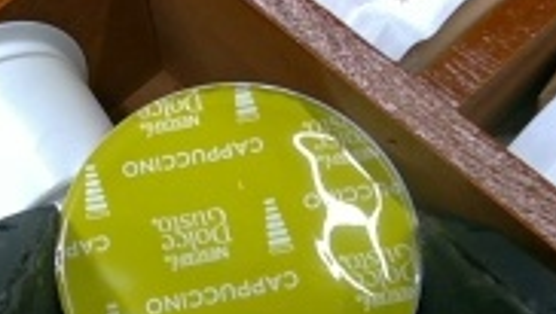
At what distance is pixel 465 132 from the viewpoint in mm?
98

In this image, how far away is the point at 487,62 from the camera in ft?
0.337

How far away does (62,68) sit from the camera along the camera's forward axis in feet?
0.364

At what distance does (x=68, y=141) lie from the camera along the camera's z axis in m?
0.094

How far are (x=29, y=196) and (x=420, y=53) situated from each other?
7.0 cm

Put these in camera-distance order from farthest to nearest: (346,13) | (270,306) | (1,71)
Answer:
1. (346,13)
2. (1,71)
3. (270,306)

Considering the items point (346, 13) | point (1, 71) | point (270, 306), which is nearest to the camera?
point (270, 306)

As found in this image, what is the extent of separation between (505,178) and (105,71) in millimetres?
82

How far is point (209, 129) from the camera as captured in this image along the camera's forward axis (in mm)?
89

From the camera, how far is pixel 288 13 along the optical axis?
0.106 m

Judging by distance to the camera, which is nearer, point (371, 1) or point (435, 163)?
point (435, 163)

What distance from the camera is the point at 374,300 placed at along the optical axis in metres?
0.082

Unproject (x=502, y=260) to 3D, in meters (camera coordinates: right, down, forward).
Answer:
(0.025, 0.012, 0.080)

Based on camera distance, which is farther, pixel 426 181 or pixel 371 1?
pixel 371 1

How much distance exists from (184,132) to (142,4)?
0.170 ft

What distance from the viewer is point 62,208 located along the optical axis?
0.279 ft

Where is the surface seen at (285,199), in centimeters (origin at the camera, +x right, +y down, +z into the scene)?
(0.1, 0.6, 8.6)

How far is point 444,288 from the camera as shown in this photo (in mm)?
81

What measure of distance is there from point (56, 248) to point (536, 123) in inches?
2.92

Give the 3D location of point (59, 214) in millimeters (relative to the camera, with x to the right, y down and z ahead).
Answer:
(-29, 8, 85)

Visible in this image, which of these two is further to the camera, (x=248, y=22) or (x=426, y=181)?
(x=248, y=22)

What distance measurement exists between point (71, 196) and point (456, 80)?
5.7 centimetres
